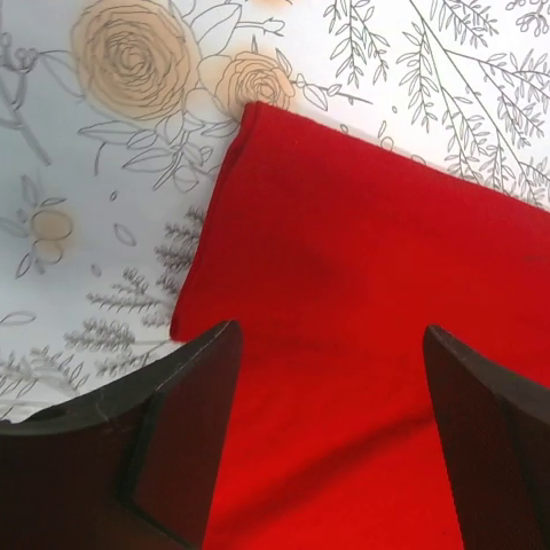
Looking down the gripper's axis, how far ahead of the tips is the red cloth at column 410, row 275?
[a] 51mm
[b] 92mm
a
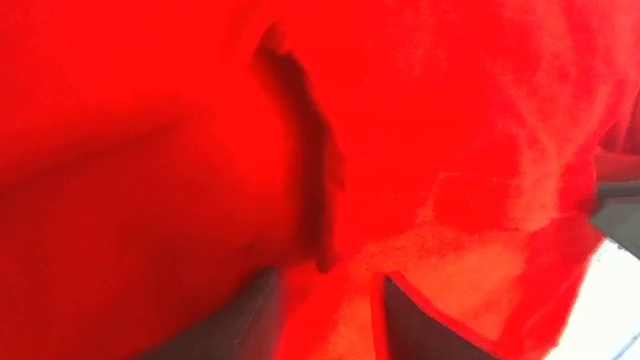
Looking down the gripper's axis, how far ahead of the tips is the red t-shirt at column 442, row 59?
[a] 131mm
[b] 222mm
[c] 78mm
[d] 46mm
d
